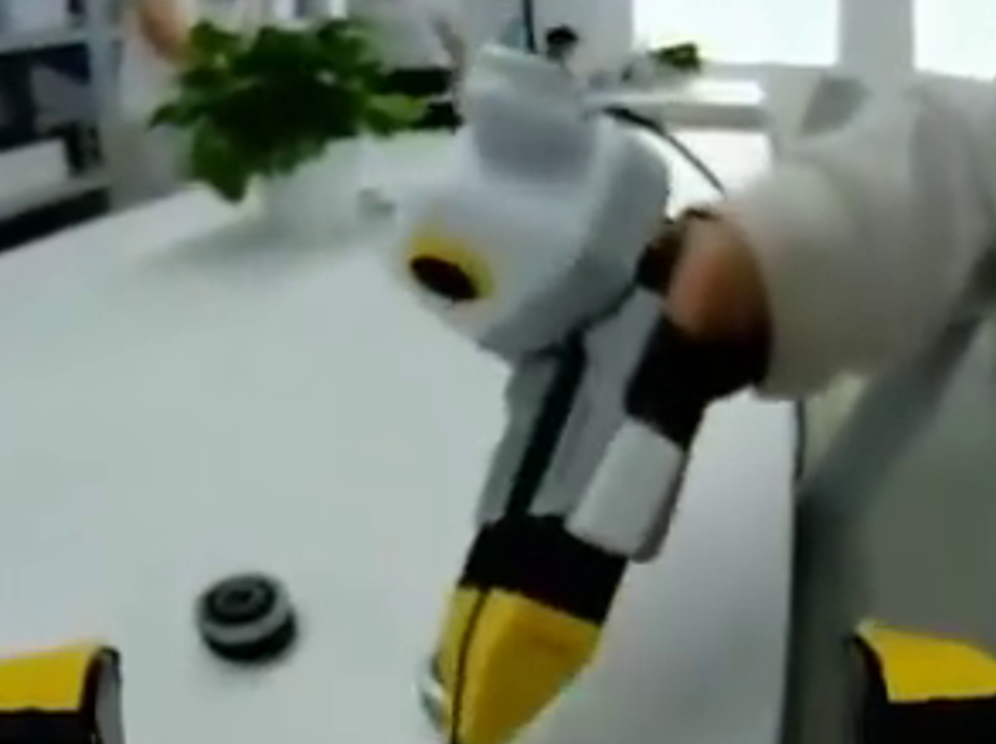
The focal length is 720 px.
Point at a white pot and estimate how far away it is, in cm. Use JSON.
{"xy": [311, 198], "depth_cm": 92.3}
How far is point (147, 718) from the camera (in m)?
0.231
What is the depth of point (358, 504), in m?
0.375
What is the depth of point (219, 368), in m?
0.556
